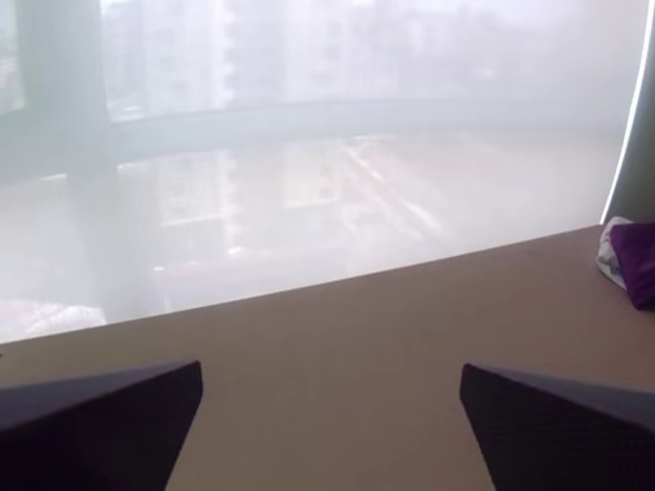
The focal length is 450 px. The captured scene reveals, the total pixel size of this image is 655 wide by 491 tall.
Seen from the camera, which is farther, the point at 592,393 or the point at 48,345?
the point at 48,345

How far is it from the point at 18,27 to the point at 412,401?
0.750 m

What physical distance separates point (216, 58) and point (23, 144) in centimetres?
34.3

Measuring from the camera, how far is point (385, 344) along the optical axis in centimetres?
55.1

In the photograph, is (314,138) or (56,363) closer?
(56,363)

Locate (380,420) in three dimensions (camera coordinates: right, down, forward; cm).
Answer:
(5.7, 18.7, 45.0)

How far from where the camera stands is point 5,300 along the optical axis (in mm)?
697

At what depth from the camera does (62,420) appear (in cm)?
5.4

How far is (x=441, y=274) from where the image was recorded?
69.0 centimetres

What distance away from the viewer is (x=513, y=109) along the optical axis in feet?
2.903

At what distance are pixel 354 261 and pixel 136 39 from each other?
0.621 meters

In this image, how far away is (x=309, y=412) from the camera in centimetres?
45.7

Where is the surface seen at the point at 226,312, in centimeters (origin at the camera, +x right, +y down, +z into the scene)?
(-13.8, 9.1, 59.7)

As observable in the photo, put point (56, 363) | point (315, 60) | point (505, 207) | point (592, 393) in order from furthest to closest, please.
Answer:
1. point (505, 207)
2. point (315, 60)
3. point (56, 363)
4. point (592, 393)

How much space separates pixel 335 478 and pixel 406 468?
0.072m

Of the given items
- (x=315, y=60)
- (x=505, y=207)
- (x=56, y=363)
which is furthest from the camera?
(x=505, y=207)

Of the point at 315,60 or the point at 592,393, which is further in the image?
the point at 315,60

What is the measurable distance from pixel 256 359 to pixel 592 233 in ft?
2.440

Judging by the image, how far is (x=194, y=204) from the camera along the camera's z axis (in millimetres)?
760

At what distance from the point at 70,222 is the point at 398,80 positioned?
638 mm

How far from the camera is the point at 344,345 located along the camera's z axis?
1.801 feet

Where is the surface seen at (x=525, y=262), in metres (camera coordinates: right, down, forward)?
(0.345, 0.028, 0.726)

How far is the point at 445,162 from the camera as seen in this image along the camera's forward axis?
90.6 centimetres
